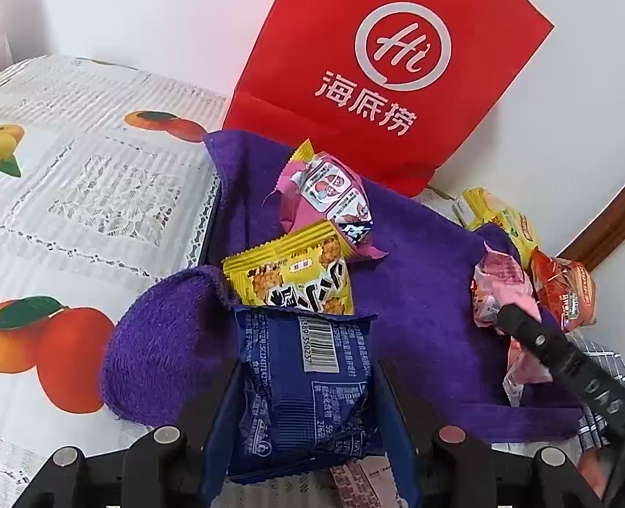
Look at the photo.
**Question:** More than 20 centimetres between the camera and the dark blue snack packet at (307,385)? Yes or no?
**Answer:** No

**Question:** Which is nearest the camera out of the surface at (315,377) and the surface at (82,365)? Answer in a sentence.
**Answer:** Pretty sure it's the surface at (315,377).

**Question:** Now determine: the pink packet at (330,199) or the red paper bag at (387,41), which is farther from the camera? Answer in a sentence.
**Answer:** The farther one is the red paper bag.

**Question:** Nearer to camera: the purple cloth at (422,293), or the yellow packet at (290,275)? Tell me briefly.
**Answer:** Closer: the yellow packet

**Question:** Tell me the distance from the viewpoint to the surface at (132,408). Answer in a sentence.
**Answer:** It's roughly 12.1 centimetres from the lens.

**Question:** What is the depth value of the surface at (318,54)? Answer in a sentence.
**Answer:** Its depth is about 26.2 centimetres.

